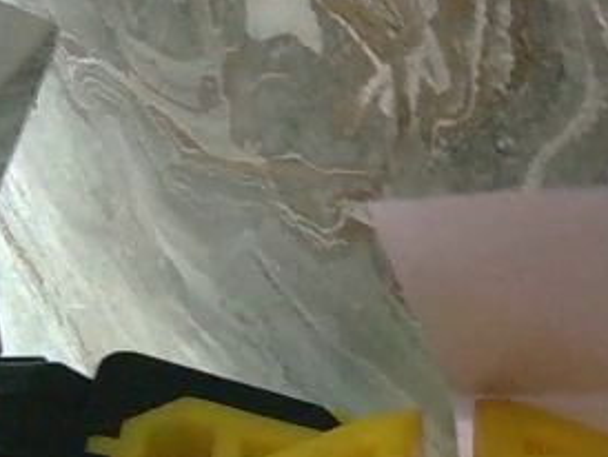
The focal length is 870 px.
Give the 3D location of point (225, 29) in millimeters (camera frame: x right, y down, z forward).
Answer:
(-14, -36, 157)

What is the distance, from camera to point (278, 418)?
5.63 inches

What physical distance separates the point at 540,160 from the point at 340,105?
0.040 meters

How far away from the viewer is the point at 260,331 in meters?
0.181

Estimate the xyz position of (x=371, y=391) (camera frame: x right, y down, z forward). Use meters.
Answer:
(0.012, 0.028, 0.153)

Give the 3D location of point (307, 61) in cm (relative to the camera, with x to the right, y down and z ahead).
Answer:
(0.1, -2.7, 13.9)

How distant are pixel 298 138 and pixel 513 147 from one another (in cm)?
4.9

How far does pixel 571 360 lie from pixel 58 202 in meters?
0.200

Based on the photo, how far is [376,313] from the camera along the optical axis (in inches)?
5.68

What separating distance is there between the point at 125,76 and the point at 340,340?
0.270 ft

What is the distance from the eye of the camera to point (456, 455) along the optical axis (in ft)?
0.455

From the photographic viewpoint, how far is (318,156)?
145 millimetres

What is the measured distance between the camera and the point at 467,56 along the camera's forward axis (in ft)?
0.356

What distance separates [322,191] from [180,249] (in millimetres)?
63

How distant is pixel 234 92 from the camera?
0.527 feet

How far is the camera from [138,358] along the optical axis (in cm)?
14.4

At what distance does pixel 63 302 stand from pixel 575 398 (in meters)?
0.223

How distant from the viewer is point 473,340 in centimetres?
9.4
